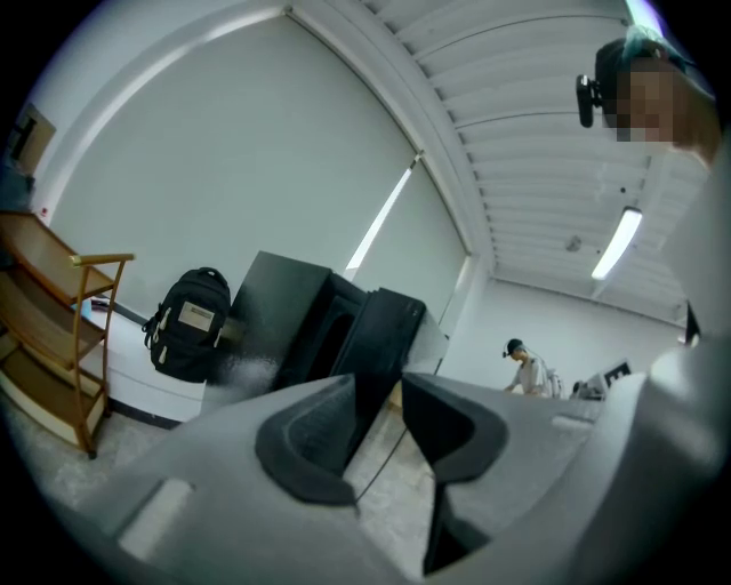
In camera coordinates, point x=468, y=217 has a depth of 1.87 m.
Looking at point x=408, y=213 and point x=498, y=258, the camera sits closer to point x=408, y=213.
Of the pair point x=319, y=258 and point x=433, y=311, the one farther out is point x=433, y=311.
